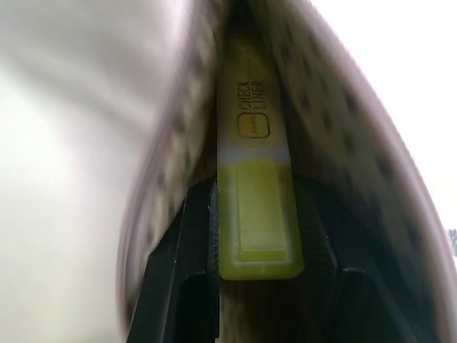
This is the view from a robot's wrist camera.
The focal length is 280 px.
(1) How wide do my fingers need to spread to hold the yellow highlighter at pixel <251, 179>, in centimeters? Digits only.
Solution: 2.2
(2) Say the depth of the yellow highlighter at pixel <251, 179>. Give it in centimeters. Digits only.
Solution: 8.3
